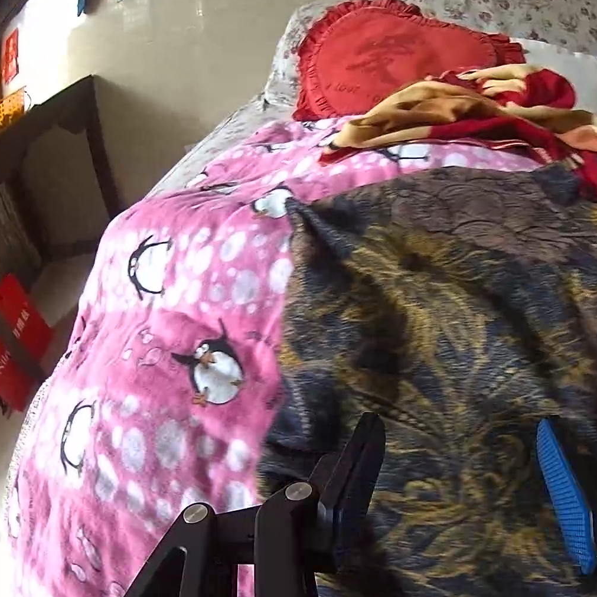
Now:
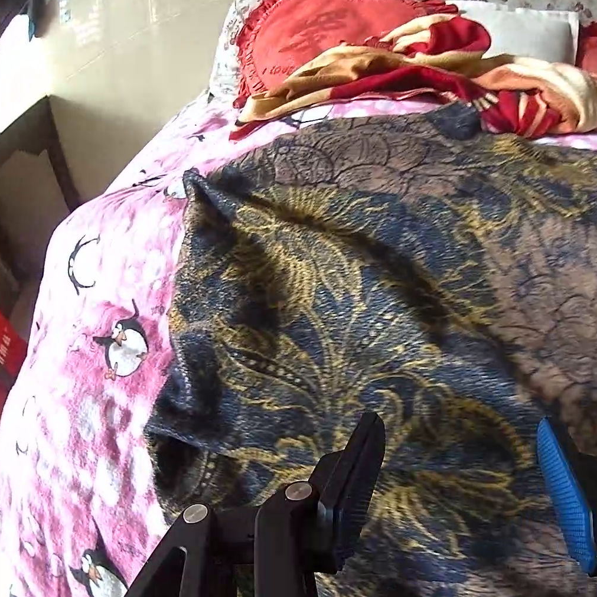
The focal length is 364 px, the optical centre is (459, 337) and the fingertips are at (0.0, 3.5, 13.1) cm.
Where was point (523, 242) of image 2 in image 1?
out of view
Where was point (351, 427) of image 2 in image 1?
[476, 470]
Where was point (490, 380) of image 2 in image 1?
out of view
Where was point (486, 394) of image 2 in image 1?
[593, 446]
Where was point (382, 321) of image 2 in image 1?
[504, 375]
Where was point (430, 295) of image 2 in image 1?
[543, 349]
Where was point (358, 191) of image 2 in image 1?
[476, 245]
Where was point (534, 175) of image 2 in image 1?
out of view
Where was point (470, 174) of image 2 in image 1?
[576, 243]
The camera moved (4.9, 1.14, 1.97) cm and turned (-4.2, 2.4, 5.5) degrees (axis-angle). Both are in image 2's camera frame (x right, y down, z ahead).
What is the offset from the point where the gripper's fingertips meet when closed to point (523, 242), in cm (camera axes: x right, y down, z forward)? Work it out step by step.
Same point in image 1: out of view, so can't triangulate
Estimated depth ~ 18.4 cm
Right of the camera ~ 3.4 cm
Down from the camera ~ -4.9 cm
Offset = (right, down, depth) - fingertips = (3.4, -4.9, 18.4) - (0.0, 3.5, 13.1) = (3.4, -8.4, 5.3) cm
Between the fingers? no
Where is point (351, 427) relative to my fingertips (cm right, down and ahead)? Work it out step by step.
Same point in image 1: (476, 470)
Lens distortion: small
Corrected for the turn = (476, 470) rotated by (4.2, -2.4, -5.5) degrees = (472, 439)
Parallax in x = 472 - 351 = 121 px
Pixels from centre = 472 - 459 = 13 px
Depth = (focal length * move right - pixels from centre * move ahead) / parallax = (364 * 4.9 - 13 * 1.97) / 121 = (1783.6 - 25.61) / 121 = 1757.99 / 121 = 14.5 cm
Right of the camera ~ -4.5 cm
Down from the camera ~ 3.8 cm
Offset = (right, down, depth) - fingertips = (-4.5, 3.8, 14.5) - (0.0, 3.5, 13.1) = (-4.5, 0.3, 1.4) cm
Between the fingers? maybe
